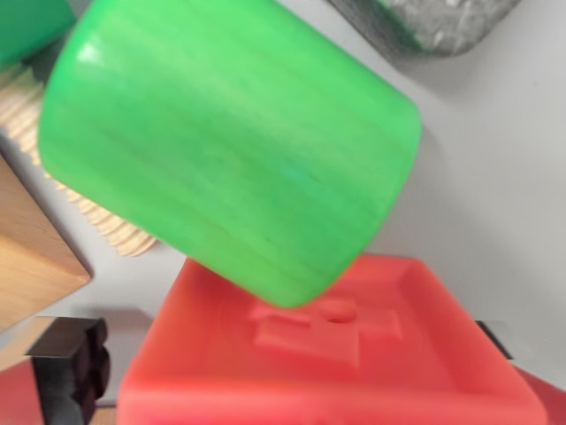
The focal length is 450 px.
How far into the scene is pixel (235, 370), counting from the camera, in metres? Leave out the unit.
0.062
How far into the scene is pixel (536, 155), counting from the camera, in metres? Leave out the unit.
0.100
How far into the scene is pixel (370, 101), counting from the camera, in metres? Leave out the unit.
0.061
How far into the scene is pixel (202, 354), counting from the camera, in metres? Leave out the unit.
0.064
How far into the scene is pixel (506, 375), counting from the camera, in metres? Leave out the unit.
0.065
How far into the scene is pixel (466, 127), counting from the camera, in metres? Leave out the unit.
0.098
